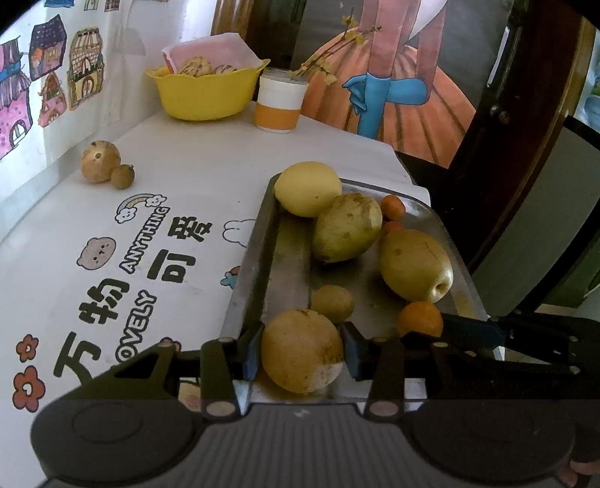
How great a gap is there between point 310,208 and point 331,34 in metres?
0.654

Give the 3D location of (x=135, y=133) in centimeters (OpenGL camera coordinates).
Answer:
(-26.7, 20.5, -35.4)

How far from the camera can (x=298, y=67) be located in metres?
0.642

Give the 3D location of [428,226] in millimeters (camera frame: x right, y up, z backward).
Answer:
(150, 41, -306)

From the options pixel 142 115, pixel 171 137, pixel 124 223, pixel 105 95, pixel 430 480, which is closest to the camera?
pixel 430 480

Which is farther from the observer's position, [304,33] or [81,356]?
[304,33]

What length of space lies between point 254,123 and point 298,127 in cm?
8.5

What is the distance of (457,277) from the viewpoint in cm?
24.0

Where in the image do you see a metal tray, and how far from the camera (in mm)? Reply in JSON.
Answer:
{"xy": [258, 263], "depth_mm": 203}

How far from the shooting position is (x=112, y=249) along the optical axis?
0.190 meters

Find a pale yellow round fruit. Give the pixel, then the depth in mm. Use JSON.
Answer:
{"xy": [307, 187], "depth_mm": 242}

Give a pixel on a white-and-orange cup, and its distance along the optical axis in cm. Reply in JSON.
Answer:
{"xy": [279, 108], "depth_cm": 40.9}

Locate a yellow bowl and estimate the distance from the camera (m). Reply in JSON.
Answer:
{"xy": [209, 94], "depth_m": 0.356}

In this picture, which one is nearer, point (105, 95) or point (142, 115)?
point (105, 95)

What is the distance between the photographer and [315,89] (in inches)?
27.14

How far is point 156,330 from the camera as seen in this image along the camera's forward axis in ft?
0.506

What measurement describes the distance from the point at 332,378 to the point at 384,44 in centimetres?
82.4

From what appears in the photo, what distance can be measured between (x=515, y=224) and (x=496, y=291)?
216 mm

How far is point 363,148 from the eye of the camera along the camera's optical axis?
0.478 meters

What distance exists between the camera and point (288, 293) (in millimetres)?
202

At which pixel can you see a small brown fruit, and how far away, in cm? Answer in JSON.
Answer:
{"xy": [331, 302], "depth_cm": 17.8}

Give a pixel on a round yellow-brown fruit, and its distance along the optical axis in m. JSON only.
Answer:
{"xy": [300, 363], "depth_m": 0.129}

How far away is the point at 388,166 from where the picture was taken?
44.3cm
